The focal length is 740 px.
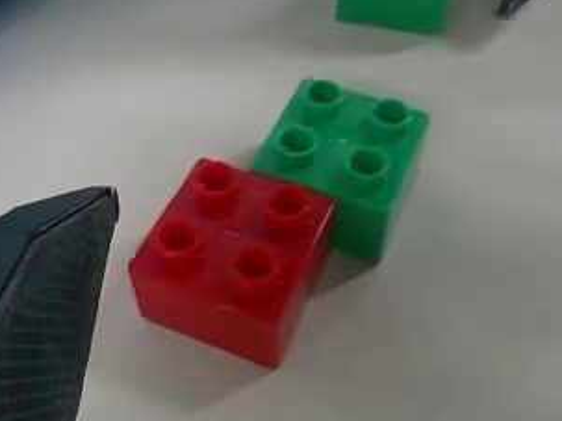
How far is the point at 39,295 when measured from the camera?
7.6 centimetres

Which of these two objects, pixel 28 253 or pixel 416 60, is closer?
pixel 28 253

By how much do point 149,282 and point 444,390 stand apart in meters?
0.062

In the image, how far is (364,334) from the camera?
0.514 feet

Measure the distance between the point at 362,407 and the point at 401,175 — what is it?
1.91 inches

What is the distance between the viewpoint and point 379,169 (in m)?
0.157

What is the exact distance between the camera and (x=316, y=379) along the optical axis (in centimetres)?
15.0

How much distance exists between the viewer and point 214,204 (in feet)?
0.489

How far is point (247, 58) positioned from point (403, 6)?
0.160ft

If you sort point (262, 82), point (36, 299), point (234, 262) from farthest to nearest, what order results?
point (262, 82), point (234, 262), point (36, 299)

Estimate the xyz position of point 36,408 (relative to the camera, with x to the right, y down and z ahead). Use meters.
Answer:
(-0.024, 0.020, 0.075)

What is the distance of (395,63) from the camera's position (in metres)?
0.211

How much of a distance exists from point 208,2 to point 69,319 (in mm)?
164

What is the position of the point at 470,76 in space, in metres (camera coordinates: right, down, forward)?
(0.054, -0.038, 0.207)

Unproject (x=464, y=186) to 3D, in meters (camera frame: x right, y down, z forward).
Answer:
(0.046, -0.006, 0.182)

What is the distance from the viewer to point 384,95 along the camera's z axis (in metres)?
0.203

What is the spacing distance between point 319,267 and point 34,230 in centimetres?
8.8

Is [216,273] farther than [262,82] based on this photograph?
No

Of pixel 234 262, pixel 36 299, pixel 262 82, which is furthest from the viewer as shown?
pixel 262 82

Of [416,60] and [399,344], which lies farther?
[416,60]

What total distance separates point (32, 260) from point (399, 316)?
100 mm

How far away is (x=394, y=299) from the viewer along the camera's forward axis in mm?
162

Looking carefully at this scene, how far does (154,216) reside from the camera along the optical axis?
17.8 centimetres
